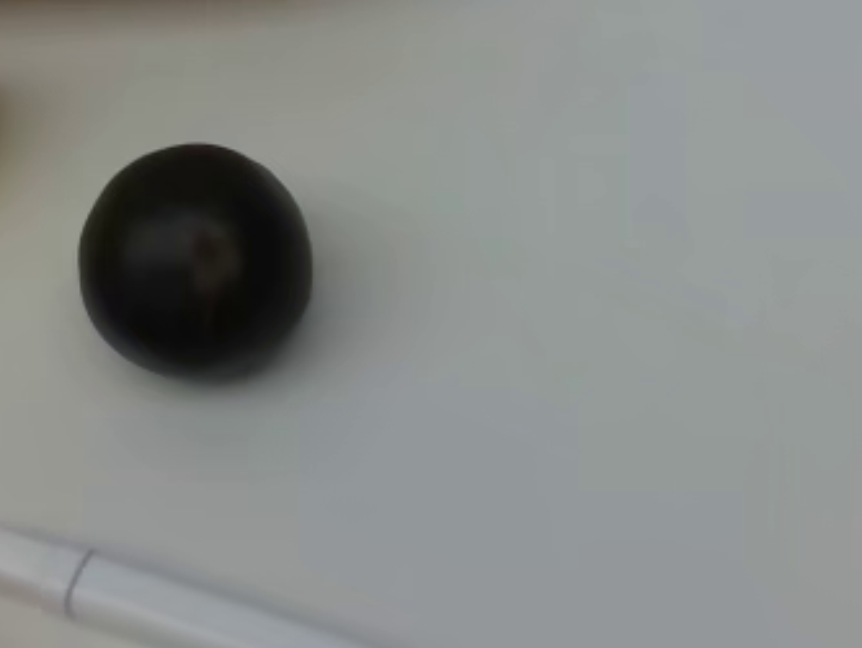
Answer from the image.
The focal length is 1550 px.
width of the dark green round fruit? 6.2 cm.
From this vantage point, how far off is the dark green round fruit? 40.3 cm.
